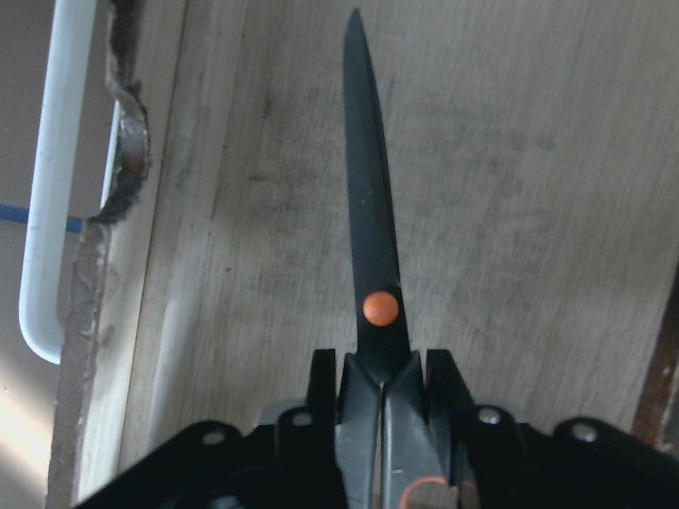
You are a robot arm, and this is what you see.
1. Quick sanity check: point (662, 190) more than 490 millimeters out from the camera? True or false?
false
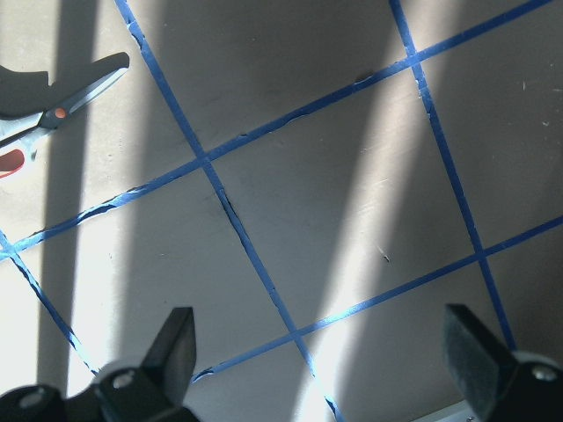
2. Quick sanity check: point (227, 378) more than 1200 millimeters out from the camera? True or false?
false
